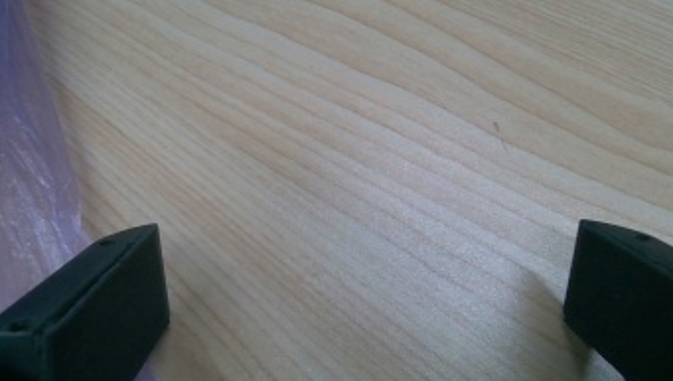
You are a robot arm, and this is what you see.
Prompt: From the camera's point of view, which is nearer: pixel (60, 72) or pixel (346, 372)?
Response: Pixel (346, 372), I think.

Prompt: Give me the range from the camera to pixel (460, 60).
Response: About 5.3 inches.

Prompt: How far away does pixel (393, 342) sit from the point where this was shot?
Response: Approximately 3.6 inches.

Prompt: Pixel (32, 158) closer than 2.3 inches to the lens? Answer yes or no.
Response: No

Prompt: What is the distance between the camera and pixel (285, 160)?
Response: Estimated at 4.5 inches.

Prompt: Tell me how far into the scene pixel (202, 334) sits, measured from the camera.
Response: Looks like 3.6 inches.

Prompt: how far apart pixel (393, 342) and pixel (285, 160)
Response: Roughly 2.1 inches.

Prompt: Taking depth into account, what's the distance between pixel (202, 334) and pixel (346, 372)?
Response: It comes to 1.3 inches.

